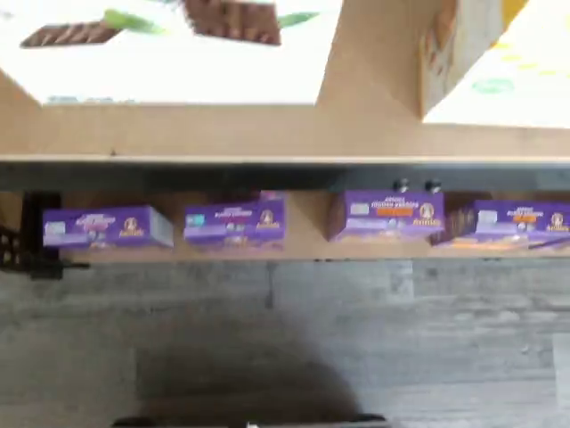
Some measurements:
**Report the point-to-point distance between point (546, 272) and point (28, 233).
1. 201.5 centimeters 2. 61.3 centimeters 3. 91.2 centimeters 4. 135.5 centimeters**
3

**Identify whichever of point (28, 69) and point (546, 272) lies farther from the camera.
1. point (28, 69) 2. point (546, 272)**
2

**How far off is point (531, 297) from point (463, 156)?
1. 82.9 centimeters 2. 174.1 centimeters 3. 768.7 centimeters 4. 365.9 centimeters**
1

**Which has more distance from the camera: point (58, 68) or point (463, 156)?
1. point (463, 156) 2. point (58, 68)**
1

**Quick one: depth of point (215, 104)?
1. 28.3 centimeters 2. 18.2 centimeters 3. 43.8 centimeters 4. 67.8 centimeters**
1

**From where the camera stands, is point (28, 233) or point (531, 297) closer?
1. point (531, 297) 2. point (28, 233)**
2

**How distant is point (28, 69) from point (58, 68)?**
1.3 centimeters

